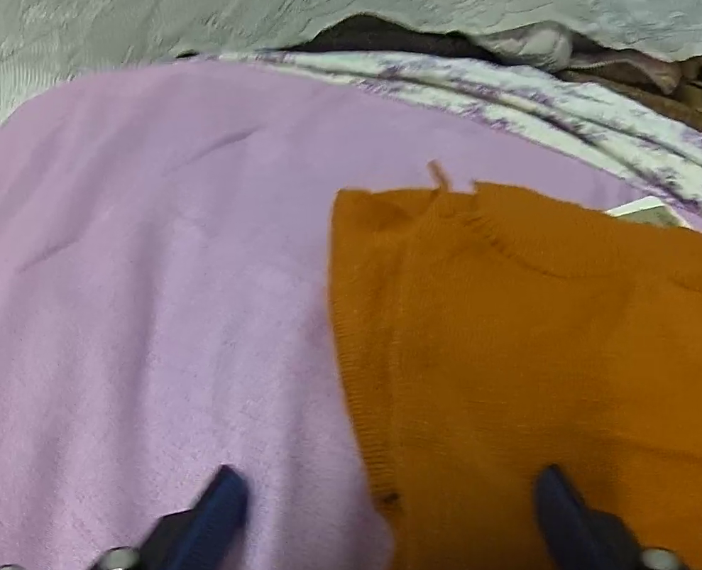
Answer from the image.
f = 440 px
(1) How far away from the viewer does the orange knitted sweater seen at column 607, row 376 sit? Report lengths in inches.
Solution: 4.6 in
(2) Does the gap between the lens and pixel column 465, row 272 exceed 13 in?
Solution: nope
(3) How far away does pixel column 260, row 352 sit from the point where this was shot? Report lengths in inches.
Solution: 5.8 in
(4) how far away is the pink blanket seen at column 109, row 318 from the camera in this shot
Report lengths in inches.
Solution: 6.2 in
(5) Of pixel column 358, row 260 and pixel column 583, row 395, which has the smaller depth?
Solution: pixel column 583, row 395
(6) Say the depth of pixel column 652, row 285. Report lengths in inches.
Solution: 5.6 in
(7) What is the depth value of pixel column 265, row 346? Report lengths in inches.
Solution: 5.9 in
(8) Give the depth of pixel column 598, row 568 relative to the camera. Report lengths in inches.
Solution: 2.4 in
